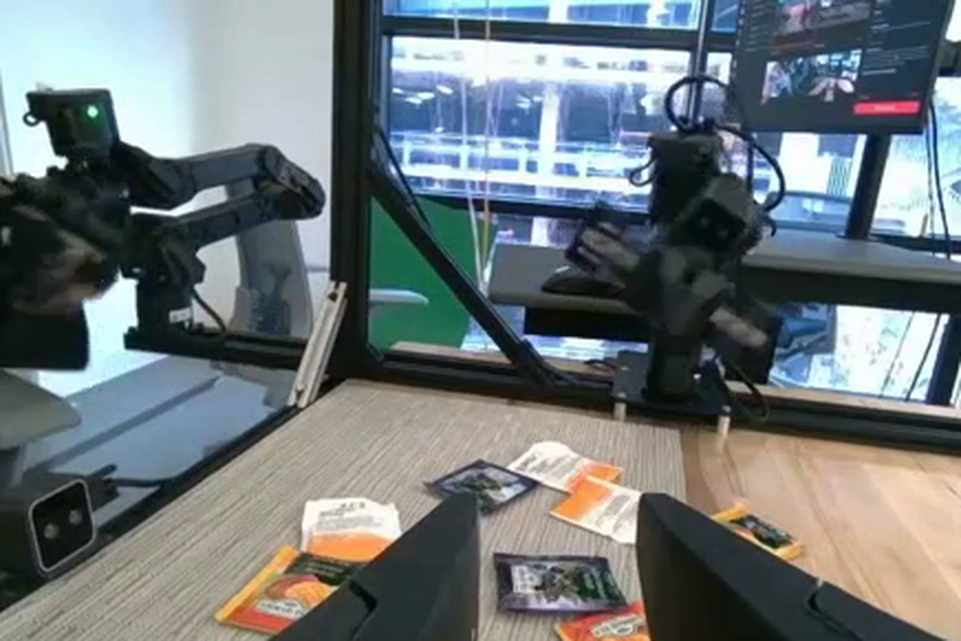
Find the gripper-frame vertical offset from the pointing axis to the sachets seen at (556,584). (Unit: cm)

down: 20.6 cm

How far forward, along the gripper's axis, is the sachets seen at (556,584) from the tips of the jaws in cm?

27.6 cm

